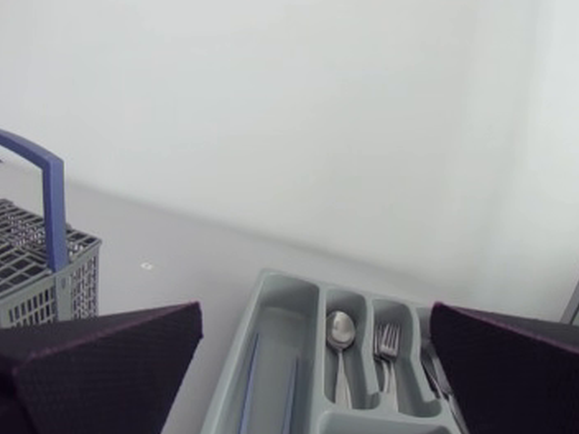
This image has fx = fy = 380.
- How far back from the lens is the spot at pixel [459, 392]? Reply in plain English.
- The spot at pixel [459, 392] lies at roughly 8.7 centimeters from the camera.
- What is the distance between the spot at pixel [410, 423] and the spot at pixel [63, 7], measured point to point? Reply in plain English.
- The spot at pixel [63, 7] lies at a distance from the spot at pixel [410, 423] of about 111.8 centimeters.
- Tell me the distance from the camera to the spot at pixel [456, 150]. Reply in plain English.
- Judging by eye, the spot at pixel [456, 150] is 72.4 centimeters from the camera.
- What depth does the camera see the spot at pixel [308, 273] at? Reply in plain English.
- The z-distance from the camera to the spot at pixel [308, 273] is 67.6 centimeters.
